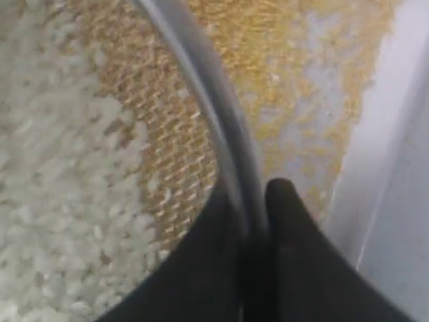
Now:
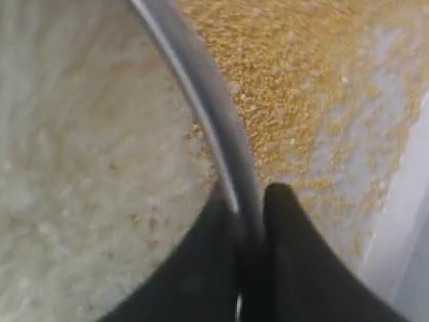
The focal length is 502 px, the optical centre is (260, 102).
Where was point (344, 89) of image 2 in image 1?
[275, 89]
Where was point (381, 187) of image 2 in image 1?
[322, 198]
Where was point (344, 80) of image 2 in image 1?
[275, 78]
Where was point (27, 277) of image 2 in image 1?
out of view
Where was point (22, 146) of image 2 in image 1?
out of view
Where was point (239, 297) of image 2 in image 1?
on the gripper
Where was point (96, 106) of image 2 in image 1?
out of view
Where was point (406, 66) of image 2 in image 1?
[344, 57]
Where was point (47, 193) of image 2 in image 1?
out of view
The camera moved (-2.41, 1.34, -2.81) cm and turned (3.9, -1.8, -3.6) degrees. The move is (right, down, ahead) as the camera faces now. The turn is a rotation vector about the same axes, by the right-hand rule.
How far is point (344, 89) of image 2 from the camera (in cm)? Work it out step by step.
In image 1: (275, 89)
Lens distortion: small
Without the rotation = (275, 89) rotated by (-3.9, 1.8, 3.6) degrees = (291, 125)
Shift in x = 291 - 344 = -53 px
Pixels from centre = 291 - 260 = 31 px
Depth = (focal length · move right - pixels from centre · move ahead) / shift = (502 · (-2.41) - 31 · (-2.81)) / (-53) = (-1209.82 - (-87.11)) / (-53) = -1122.71 / (-53) = 21.2 cm
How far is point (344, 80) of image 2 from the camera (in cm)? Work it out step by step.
In image 1: (275, 78)
Lens distortion: small
Without the rotation = (275, 78) rotated by (-3.9, 1.8, 3.6) degrees = (291, 114)
Shift in x = 291 - 344 = -53 px
Pixels from centre = 291 - 260 = 31 px
Depth = (focal length · move right - pixels from centre · move ahead) / shift = (502 · (-2.41) - 31 · (-2.81)) / (-53) = (-1209.82 - (-87.11)) / (-53) = -1122.71 / (-53) = 21.2 cm
